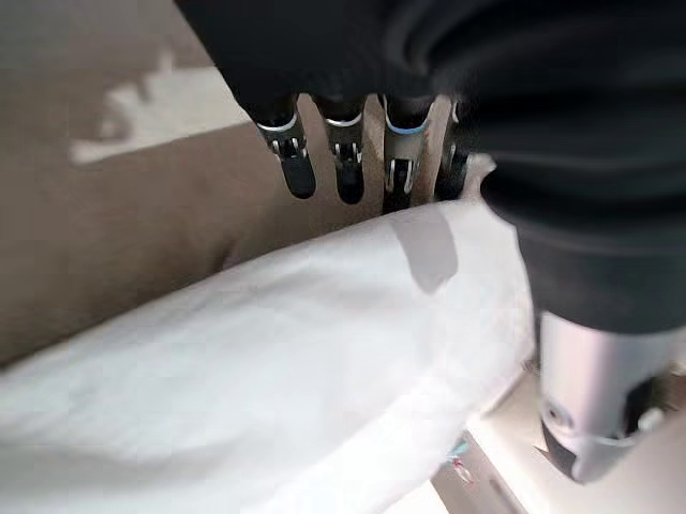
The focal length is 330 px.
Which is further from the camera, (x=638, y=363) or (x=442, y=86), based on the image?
(x=638, y=363)

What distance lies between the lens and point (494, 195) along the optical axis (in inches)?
3.66

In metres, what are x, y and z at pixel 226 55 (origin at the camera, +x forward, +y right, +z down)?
(0.092, -0.034, -0.061)

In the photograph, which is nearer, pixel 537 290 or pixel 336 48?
pixel 336 48

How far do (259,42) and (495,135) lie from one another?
0.206 ft

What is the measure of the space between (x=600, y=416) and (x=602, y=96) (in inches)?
7.37

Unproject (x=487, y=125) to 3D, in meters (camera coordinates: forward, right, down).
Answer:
(0.073, 0.030, -0.033)

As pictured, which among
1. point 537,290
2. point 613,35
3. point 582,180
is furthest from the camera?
point 537,290

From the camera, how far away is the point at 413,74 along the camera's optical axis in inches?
3.24

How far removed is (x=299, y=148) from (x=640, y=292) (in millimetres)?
147

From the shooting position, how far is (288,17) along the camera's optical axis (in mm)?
76

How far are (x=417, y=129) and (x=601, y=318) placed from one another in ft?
0.343

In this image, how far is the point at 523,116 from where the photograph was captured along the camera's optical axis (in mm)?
67

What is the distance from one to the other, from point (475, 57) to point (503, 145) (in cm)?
1.8

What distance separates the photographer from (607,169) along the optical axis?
0.066 m

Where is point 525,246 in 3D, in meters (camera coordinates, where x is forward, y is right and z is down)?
(0.098, 0.051, -0.009)

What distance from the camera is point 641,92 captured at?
56 millimetres

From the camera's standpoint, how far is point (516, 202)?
87 millimetres

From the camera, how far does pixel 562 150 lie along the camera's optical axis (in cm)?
6.6

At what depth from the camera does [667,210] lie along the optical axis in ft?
0.292

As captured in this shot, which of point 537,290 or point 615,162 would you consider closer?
point 615,162

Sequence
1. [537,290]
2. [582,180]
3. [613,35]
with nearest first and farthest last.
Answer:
1. [613,35]
2. [582,180]
3. [537,290]

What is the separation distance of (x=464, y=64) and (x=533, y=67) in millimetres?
13
